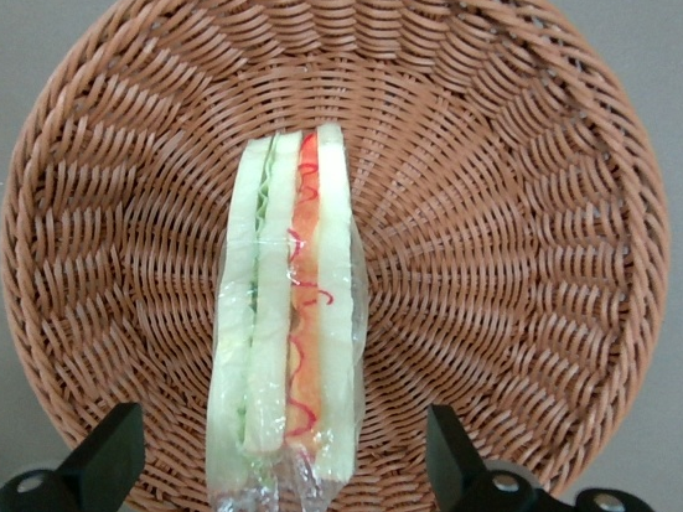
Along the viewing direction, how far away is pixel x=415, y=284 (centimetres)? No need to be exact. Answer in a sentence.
The depth is 25 centimeters.

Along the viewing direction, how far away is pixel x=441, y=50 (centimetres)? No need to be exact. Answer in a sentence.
The depth is 22 centimeters.

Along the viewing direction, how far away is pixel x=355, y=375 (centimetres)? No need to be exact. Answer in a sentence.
The depth is 17 centimeters.

